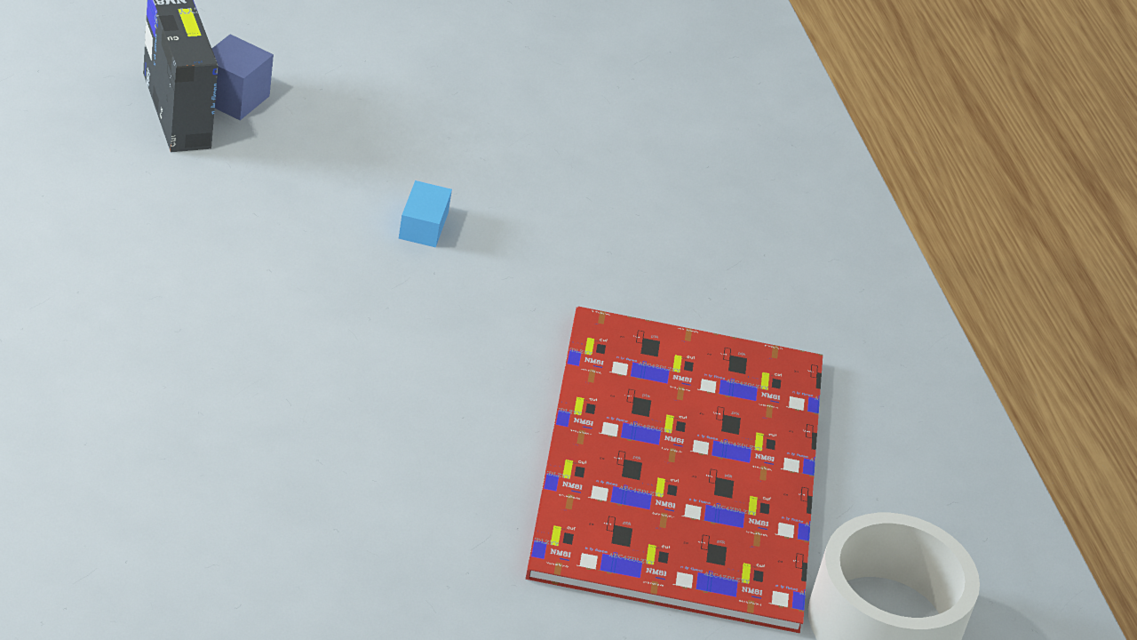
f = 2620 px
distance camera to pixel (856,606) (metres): 1.53
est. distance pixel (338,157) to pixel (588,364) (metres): 0.26
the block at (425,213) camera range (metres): 1.78
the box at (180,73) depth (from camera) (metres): 1.78
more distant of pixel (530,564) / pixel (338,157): pixel (338,157)
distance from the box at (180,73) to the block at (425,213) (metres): 0.19
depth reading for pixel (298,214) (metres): 1.80
